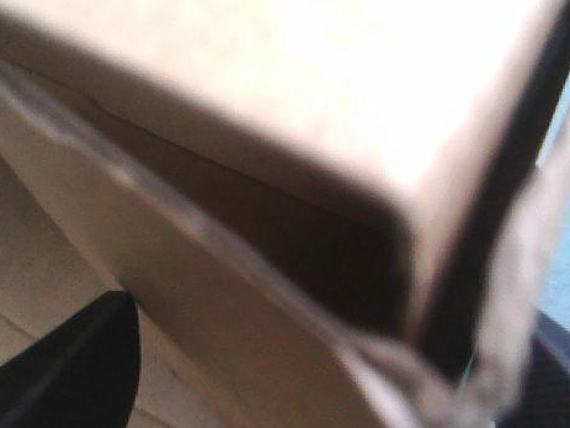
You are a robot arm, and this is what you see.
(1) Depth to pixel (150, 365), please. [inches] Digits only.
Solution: 9.2
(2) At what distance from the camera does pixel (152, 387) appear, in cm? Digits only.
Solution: 22.9
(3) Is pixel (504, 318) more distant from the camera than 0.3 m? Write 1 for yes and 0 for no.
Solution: 0
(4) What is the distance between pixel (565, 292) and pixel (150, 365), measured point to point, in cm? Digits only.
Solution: 15.9
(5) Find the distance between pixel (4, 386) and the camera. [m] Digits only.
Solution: 0.086
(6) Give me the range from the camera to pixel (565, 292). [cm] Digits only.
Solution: 23.3
